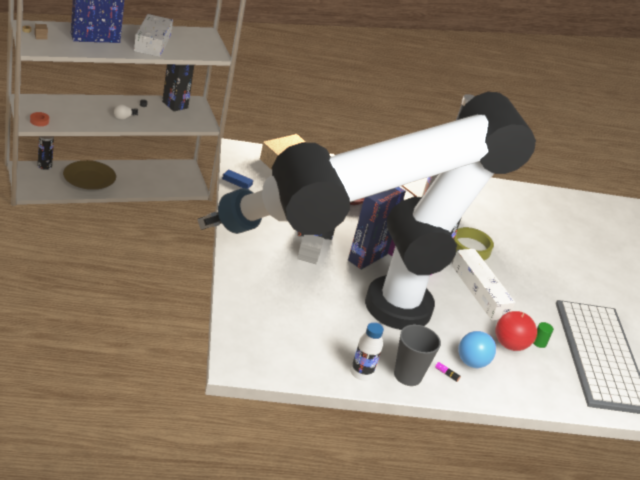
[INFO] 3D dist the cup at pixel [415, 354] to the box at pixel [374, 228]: 0.34 m
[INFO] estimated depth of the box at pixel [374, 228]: 2.08 m
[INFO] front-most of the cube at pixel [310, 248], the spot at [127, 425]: the cube at pixel [310, 248]
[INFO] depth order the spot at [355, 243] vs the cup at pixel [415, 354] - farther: the spot at [355, 243]
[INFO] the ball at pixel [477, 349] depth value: 1.92 m
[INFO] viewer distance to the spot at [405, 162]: 1.70 m
